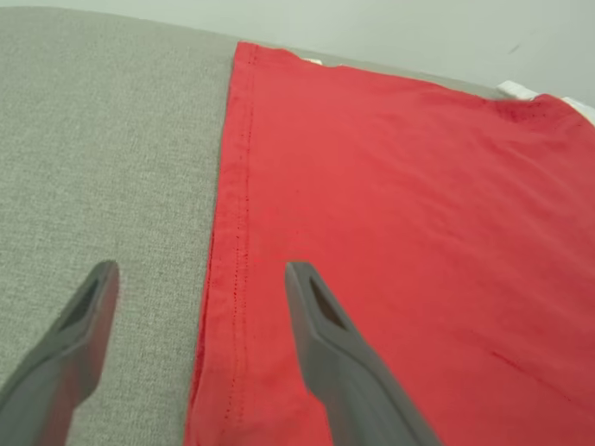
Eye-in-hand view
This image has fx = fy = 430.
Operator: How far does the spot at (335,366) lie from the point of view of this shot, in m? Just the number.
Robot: 0.079
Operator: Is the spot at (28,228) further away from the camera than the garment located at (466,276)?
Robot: no
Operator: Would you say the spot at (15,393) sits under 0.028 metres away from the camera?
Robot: no
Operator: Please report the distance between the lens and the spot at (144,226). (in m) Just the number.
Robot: 0.199
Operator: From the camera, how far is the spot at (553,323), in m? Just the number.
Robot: 0.233
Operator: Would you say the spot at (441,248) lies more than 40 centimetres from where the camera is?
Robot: no
